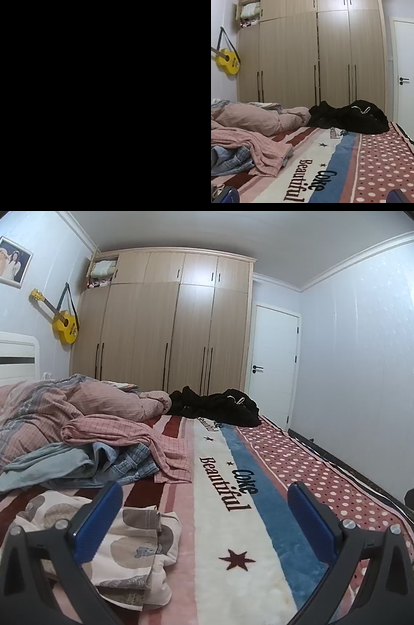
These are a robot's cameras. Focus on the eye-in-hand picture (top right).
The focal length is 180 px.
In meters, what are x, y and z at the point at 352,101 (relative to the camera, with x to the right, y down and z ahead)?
(0.494, -0.005, 2.194)

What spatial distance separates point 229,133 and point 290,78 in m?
1.77

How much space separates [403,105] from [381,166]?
232.1cm

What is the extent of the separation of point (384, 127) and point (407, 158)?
47.3cm

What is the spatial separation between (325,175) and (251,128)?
25.67 inches

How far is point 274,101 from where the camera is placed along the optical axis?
244.5 cm

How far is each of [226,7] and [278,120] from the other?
2.26 meters

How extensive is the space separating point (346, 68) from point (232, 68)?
5.300ft

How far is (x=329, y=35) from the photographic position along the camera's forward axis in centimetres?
220.5

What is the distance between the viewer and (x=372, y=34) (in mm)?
2072

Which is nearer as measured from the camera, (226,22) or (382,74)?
(382,74)

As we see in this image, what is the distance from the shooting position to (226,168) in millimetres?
549

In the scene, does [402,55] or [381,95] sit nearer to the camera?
[381,95]

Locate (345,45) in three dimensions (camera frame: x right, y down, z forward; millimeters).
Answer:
(412, -726, 2166)

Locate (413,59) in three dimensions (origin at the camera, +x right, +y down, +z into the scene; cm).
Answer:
(158.7, -74.0, 245.5)

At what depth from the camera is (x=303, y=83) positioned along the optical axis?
2.33 metres

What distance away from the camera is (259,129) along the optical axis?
1058 millimetres

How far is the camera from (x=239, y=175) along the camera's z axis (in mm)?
531

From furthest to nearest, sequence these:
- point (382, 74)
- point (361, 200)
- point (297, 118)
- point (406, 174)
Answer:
point (382, 74) → point (297, 118) → point (406, 174) → point (361, 200)

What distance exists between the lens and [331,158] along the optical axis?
670mm

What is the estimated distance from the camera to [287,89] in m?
2.38

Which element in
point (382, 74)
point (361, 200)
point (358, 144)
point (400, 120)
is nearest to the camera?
point (361, 200)
